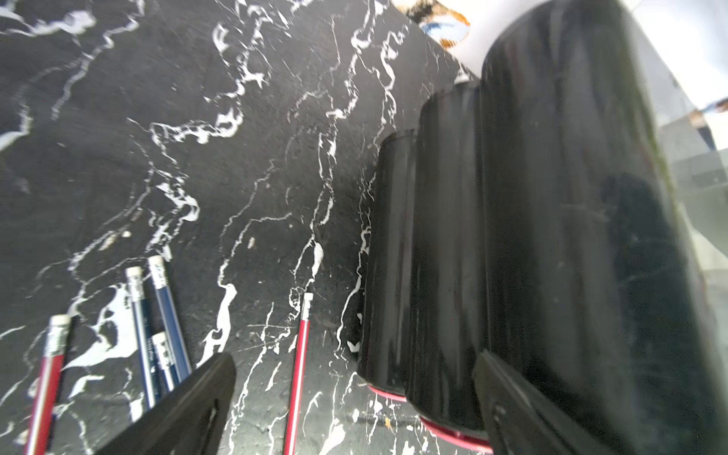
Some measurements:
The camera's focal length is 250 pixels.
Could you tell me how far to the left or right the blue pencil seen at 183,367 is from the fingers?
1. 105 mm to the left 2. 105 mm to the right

1. 105 mm to the left

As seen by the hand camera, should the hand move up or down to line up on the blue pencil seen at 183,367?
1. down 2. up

1. down

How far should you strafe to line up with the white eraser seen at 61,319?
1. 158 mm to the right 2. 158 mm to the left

2. 158 mm to the left

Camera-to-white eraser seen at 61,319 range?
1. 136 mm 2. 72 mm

1. 136 mm

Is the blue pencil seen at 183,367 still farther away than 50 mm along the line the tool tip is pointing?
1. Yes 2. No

2. No

